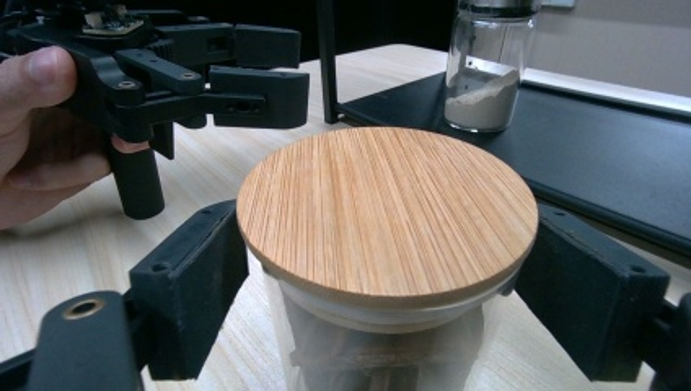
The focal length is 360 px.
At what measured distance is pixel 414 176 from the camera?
74mm

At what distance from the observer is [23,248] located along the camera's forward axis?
19.8 centimetres

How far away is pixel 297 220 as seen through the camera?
0.240 ft

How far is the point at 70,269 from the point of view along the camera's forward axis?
0.185 m

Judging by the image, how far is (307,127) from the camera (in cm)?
33.2

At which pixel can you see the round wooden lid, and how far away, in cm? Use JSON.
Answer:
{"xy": [388, 214], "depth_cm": 7.4}

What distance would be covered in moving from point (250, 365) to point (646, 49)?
5.572 feet

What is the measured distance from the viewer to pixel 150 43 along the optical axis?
18.1 cm

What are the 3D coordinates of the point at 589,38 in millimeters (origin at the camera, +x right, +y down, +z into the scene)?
(952, -614, 1370)

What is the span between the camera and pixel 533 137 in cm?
28.2

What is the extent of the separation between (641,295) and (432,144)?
0.160 feet

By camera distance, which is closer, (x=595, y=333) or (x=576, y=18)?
(x=595, y=333)

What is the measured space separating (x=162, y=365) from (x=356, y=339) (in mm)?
37

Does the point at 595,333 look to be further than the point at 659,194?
No

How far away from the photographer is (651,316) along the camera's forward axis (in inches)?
2.40

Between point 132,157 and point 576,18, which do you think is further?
point 576,18

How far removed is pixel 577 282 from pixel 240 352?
0.125m

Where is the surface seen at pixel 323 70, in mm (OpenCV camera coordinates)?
(-19, -110, 313)
